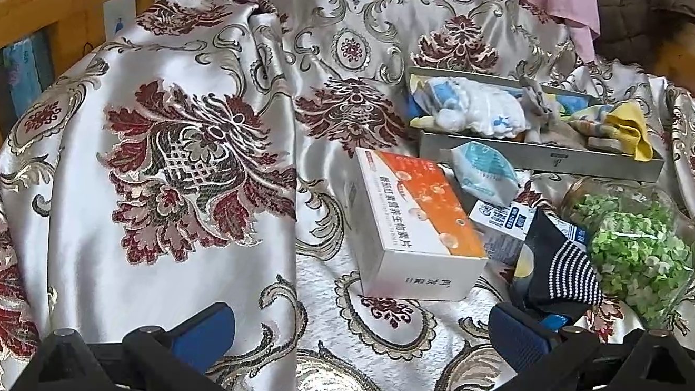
Compared with panning right, does panning the camera left carry less or more chance of the wooden bed rail near (66, 6) blocking the middle of the view?
Answer:
More.
Within the frame, could more equal-width items be lined up side by side to the left of the wooden bed rail near (66, 6) than to its right?
Answer:
No.
